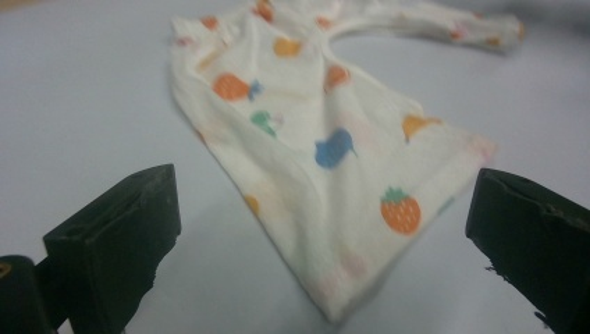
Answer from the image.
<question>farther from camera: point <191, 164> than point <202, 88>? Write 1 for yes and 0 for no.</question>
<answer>0</answer>
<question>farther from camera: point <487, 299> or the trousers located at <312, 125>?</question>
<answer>the trousers located at <312, 125></answer>
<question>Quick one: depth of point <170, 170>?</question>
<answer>8.1 centimetres</answer>
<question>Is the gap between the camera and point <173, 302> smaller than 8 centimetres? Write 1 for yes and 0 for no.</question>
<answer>0</answer>
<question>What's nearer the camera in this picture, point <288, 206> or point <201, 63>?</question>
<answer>point <288, 206></answer>
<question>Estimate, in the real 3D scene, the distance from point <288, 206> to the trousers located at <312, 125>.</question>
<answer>6.7 centimetres</answer>
